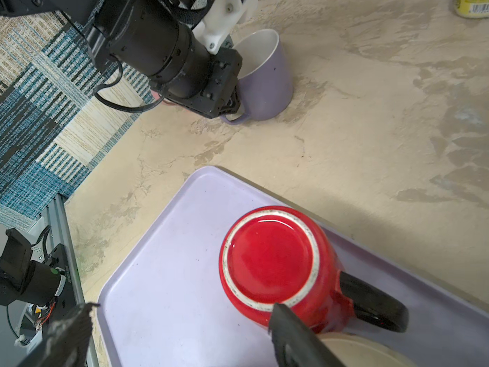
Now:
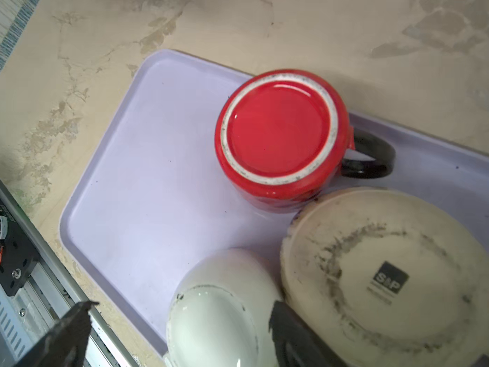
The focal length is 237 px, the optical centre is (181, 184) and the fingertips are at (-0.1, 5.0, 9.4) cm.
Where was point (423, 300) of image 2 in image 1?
out of view
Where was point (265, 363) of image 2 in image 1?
out of view
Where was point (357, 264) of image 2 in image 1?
out of view
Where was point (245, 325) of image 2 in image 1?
out of view
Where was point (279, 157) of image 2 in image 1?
[265, 284]
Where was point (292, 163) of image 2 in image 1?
[276, 293]
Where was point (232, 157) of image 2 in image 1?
[228, 273]
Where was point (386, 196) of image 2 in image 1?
[368, 354]
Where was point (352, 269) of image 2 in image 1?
out of view
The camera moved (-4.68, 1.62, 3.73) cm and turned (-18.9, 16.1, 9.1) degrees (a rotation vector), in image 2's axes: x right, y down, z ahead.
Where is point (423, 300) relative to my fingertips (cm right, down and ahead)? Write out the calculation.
Match in image 1: out of view, so can't triangulate
Depth ~ 10.6 cm
Right of the camera ~ 10.9 cm
Down from the camera ~ 4.9 cm
Offset = (right, down, depth) - fingertips = (10.9, 4.9, 10.6) - (-0.1, 5.0, 9.4) = (11.0, -0.1, 1.2) cm
Between the fingers? no
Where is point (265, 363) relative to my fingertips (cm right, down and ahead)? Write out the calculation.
Match in image 1: out of view, so can't triangulate
Depth ~ 12.3 cm
Right of the camera ~ 4.4 cm
Down from the camera ~ 8.7 cm
Offset = (right, down, depth) - fingertips = (4.4, 8.7, 12.3) - (-0.1, 5.0, 9.4) = (4.5, 3.7, 2.9) cm
Between the fingers? no
